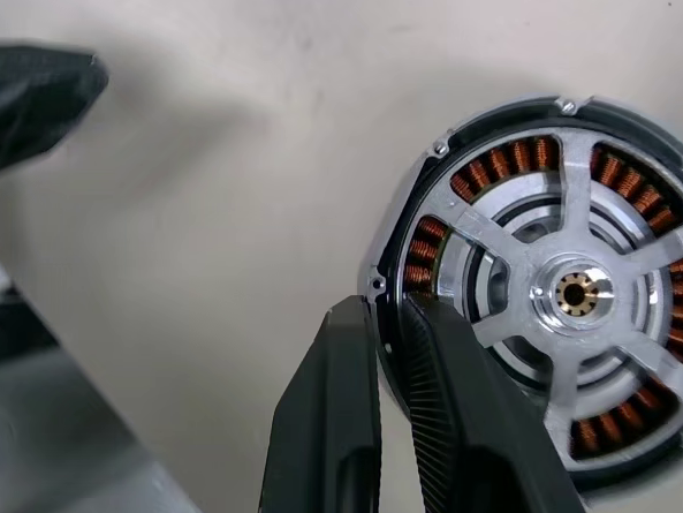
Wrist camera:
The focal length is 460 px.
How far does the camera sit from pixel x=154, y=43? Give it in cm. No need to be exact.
17 centimeters
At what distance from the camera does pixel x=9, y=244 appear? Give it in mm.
161 millimeters
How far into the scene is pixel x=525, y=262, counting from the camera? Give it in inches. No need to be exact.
4 inches
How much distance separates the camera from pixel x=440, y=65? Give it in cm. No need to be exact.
15 centimeters
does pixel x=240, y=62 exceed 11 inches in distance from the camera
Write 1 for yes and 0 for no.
0
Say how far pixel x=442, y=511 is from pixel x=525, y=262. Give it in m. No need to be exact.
0.05 meters
